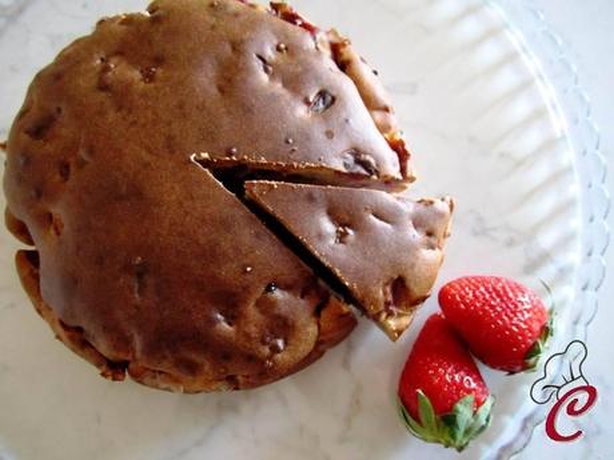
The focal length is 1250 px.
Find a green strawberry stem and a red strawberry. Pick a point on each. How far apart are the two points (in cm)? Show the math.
Green strawberry stem: pixel (449, 423), depth ≈ 48.5 cm
Red strawberry: pixel (443, 388), depth ≈ 49.4 cm
Offset across the image ≈ 1.2 cm
Depth offset = 49.4 - 48.5 = 0.9 cm
Total distance = √(offset across the image² + depth offset²) = √(1.2² + 0.9²) = 1.5 cm
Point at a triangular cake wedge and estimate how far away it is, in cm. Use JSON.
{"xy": [366, 243], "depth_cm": 47.9}
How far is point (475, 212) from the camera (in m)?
0.546
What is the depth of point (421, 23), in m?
0.569
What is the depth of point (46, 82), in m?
0.500
